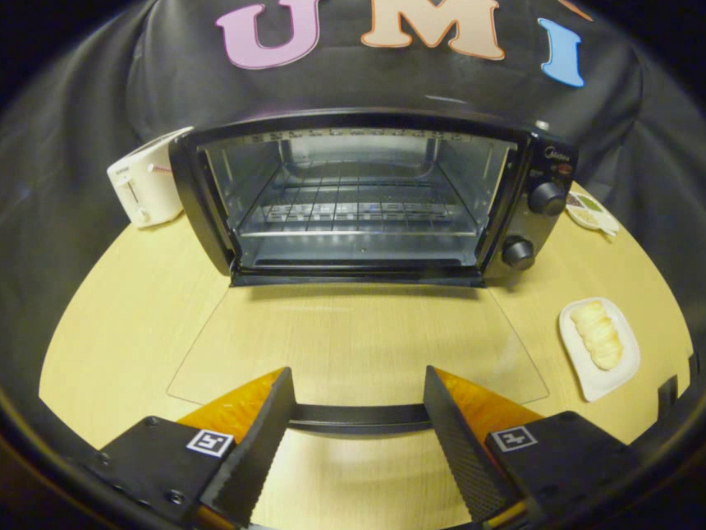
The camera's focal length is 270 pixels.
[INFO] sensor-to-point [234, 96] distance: 533 mm
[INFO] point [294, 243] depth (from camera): 288 mm
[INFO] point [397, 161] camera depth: 405 mm
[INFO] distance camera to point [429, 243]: 289 mm
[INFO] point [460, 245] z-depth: 284 mm
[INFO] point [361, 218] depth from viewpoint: 336 mm
